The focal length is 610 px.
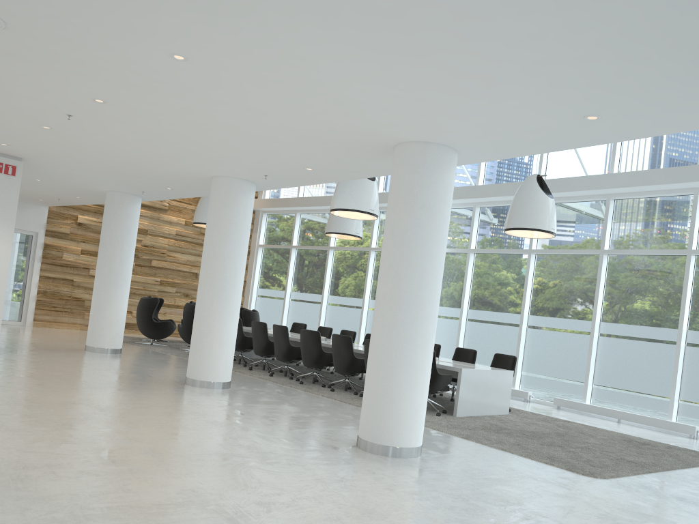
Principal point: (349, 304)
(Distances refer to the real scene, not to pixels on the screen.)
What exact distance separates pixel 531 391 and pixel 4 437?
406 inches

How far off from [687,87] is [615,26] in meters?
1.01

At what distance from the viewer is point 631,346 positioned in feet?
37.1

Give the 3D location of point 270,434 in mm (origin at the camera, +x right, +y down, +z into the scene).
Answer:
(-811, 1341, 6224)

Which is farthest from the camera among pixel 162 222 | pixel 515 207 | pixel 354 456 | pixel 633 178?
pixel 162 222

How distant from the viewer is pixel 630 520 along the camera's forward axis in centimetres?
475

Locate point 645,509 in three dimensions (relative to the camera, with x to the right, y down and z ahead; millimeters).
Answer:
(2509, 1742, 5133)

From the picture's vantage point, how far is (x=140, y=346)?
13782 mm

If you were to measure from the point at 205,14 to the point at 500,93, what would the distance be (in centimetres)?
216

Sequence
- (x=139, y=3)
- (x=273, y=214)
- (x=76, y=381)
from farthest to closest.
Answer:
(x=273, y=214) → (x=76, y=381) → (x=139, y=3)

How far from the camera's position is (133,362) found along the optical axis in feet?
35.1

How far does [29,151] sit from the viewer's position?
347 inches

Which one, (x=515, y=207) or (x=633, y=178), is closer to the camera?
(x=515, y=207)

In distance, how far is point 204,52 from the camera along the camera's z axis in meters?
4.44

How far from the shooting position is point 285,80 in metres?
4.79

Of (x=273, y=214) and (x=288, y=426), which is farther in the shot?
(x=273, y=214)

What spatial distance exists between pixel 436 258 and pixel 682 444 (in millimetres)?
5915

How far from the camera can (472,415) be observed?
30.5 feet

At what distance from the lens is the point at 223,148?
23.7 feet

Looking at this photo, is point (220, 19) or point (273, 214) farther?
point (273, 214)

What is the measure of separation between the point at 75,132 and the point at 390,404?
505 centimetres

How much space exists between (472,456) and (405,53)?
4129mm

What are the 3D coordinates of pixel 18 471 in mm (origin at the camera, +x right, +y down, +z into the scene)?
(-2222, 1122, 4059)
